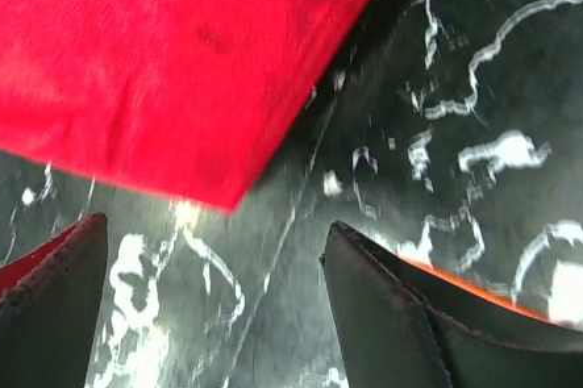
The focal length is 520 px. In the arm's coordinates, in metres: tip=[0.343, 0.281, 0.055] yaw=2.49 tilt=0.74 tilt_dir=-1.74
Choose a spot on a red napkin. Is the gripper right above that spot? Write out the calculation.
Red napkin: pixel (124, 13)
Where the gripper would land: (243, 204)
Error right in the picture ≈ -0.035 m
Error up in the picture ≈ 0.063 m
Picture right, in the arm's axes = (cos(yaw), sin(yaw)) = (cos(2.49), sin(2.49)) = (-0.795, 0.606)
Picture up, in the arm's axes = (-sin(yaw), cos(yaw)) = (-0.606, -0.795)
Move = error right × picture right + error up × picture up = -0.035 × (-0.795, 0.606) + 0.063 × (-0.606, -0.795) = (-0.010, -0.071) m
Goal = tip + move = (0.343, 0.281) + (-0.010, -0.071) = (0.333, 0.210) m
Length of the move = √((-0.010)² + (-0.071)²) = 0.072 m
Lined up (within 0.02 m)? 0.072 ≥ 0.02, so no
